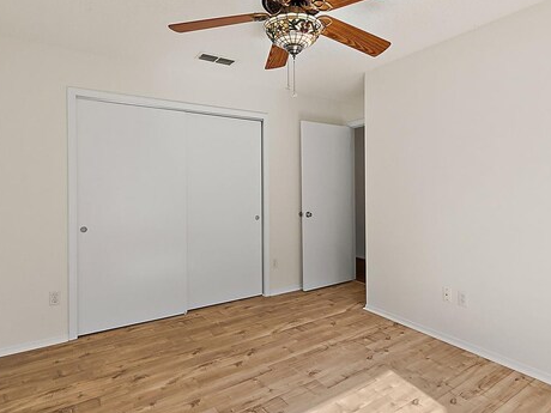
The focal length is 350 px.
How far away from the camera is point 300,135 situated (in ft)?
13.2

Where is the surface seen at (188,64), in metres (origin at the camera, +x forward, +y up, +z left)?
(3.20, 1.28, 0.76)

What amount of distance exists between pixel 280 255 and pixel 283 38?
261 centimetres

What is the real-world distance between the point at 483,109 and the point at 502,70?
272mm

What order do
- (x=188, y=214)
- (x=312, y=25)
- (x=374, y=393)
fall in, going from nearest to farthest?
(x=312, y=25), (x=374, y=393), (x=188, y=214)

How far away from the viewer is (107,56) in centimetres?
302

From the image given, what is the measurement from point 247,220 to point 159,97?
147cm

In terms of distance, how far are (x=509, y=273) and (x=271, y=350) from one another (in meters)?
1.74

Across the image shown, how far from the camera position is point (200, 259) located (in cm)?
361

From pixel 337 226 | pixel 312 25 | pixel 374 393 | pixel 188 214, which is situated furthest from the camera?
pixel 337 226

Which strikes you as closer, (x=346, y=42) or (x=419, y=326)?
(x=346, y=42)

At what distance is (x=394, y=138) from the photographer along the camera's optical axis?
3042mm

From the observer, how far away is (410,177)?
2.91 m

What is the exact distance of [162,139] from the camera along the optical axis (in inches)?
131

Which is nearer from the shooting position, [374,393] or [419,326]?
[374,393]

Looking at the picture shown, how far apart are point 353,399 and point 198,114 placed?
9.02ft

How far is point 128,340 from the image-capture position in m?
2.97

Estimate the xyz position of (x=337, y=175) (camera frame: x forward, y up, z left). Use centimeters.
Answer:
(422, 38, -75)

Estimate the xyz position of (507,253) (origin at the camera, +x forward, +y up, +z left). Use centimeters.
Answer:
(224, -31, -154)

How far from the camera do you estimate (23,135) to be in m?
2.77

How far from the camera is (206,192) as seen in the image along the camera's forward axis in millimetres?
3601

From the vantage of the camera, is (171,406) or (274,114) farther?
(274,114)

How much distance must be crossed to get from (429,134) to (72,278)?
10.0ft
